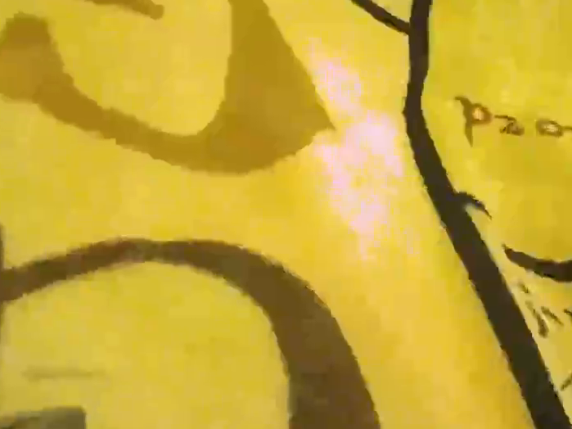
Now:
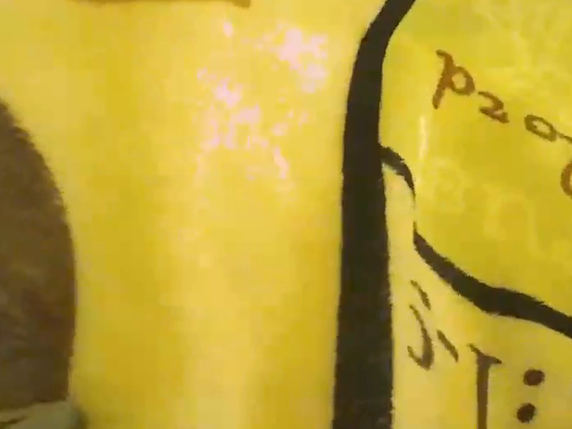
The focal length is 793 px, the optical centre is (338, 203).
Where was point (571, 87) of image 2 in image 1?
[560, 84]
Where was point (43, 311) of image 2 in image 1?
[345, 378]
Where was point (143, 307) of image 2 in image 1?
[395, 354]
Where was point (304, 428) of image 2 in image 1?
[507, 394]
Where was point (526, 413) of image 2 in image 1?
out of view
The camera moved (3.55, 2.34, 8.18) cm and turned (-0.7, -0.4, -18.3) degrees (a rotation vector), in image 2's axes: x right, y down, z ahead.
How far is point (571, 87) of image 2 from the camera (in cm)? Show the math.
Same point in image 1: (560, 84)
Lens distortion: small
Without the rotation = (560, 84) rotated by (0.7, 0.4, 18.3) degrees = (594, 151)
Parallax in y = 151 - 87 = 64 px
Pixels from centre = 151 - 203 = -52 px
Depth = (focal length * move down - pixels from centre * move ahead) / parallax = (793 * 2.34 - (-52) * 8.18) / 64 = (1855.62 - (-425.36)) / 64 = 2280.98 / 64 = 35.6 cm
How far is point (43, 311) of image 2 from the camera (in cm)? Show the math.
Same point in image 1: (345, 378)
Lens distortion: small
Without the rotation = (345, 378) rotated by (0.7, 0.4, 18.3) degrees = (297, 362)
Parallax in x = 297 - 43 = 254 px
Pixels from centre = 297 - 338 = -41 px
Depth = (focal length * move right - pixels from centre * move ahead) / parallax = (793 * 3.55 - (-41) * 8.18) / 254 = (2815.15 - (-335.38)) / 254 = 3150.53 / 254 = 12.4 cm
